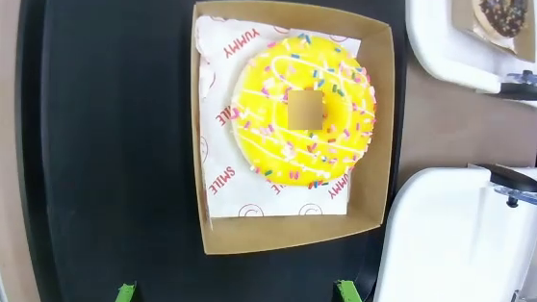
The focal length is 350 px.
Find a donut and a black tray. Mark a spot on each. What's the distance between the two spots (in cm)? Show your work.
Donut: pixel (302, 121), depth: about 20.0 cm
Black tray: pixel (107, 136), depth: about 20.0 cm
Gap across the image: about 12.0 cm
Depth gap = 20.0 - 20.0 = 0.0 cm
Straight-line distance = sqrt(gap across the image^2 + depth gap^2) = sqrt(12.0^2 + 0.0^2) = 12.0 cm
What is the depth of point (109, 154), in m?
0.203
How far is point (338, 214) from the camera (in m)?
0.254
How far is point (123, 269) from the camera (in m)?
0.222
